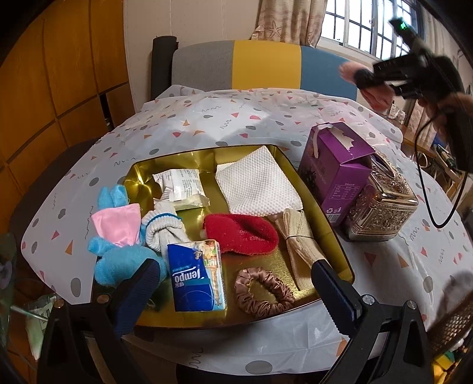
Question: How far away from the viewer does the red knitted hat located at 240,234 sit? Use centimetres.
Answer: Roughly 23 centimetres.

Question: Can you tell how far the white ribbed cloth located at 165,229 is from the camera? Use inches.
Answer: Roughly 8 inches.

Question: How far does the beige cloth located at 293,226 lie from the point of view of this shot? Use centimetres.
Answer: Roughly 23 centimetres.

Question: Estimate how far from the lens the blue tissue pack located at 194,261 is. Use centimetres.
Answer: Roughly 17 centimetres.

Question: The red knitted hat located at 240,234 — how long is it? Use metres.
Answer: Roughly 0.09 metres.

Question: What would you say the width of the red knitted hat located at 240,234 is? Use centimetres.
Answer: Roughly 5 centimetres.

